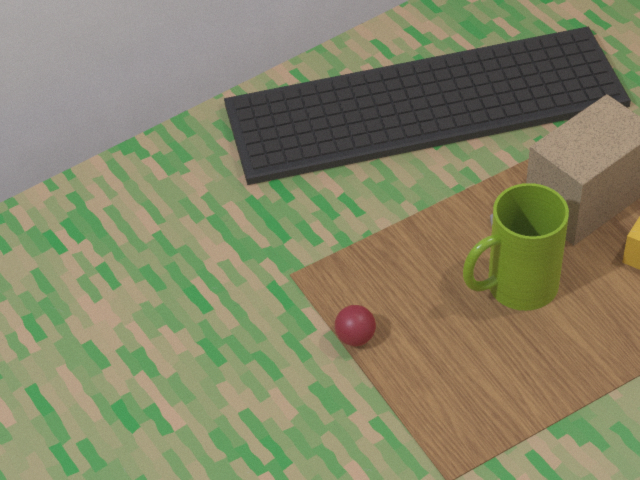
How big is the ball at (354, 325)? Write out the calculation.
Physical size ≈ 3.9 cm
Opposite edges: (334, 325), (375, 325)
Size in pixels = 375 - 334 = 41 px
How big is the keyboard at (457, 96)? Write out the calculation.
Physical size ≈ 43.4 cm
Opposite edges: (235, 141), (611, 66)
Size in pixels = √((611 - 235)² + (141 - 66)²) = 383 px
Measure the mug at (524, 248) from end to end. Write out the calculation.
Physical size ≈ 12.5 cm
Opposite edges: (499, 301), (553, 190)
Size in pixels = √((553 - 499)² + (301 - 190)²) = 123 px
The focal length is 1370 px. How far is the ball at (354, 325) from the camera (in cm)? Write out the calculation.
Depth = focal length × physical size / size in pixels = 1370 × 3.9 / 41 = 130.3 cm
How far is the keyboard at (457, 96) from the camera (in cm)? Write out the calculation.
Depth = focal length × physical size / size in pixels = 1370 × 43.4 / 383 = 155.2 cm
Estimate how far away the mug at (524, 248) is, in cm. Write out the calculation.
Depth = focal length × physical size / size in pixels = 1370 × 12.5 / 123 = 139.2 cm
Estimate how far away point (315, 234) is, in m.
1.42
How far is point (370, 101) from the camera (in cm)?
151.9
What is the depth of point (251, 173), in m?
1.46
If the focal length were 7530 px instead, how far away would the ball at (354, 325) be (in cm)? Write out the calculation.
Depth = focal length × physical size / size in pixels = 7530 × 3.9 / 41 = 716.3 cm
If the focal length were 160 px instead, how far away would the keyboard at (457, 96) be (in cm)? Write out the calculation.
Depth = focal length × physical size / size in pixels = 160 × 43.4 / 383 = 18.1 cm
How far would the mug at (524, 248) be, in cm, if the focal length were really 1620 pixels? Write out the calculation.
Depth = focal length × physical size / size in pixels = 1620 × 12.5 / 123 = 164.6 cm
